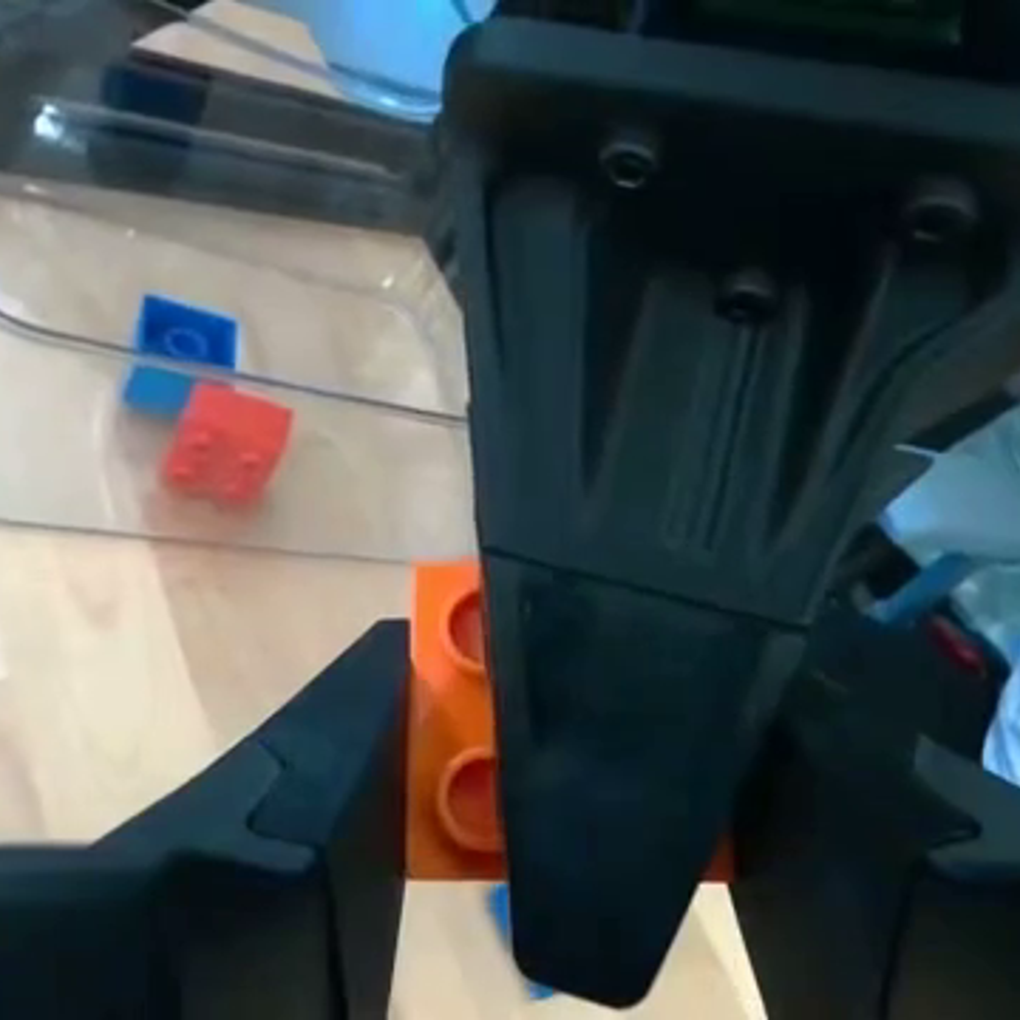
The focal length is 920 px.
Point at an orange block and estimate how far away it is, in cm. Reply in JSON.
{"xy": [451, 763], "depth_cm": 8.8}
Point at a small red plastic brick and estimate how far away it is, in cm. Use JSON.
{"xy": [225, 451], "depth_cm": 29.6}
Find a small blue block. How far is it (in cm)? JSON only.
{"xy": [188, 335], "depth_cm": 33.0}
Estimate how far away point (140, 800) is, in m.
0.240
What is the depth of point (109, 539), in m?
0.281
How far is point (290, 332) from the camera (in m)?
0.382
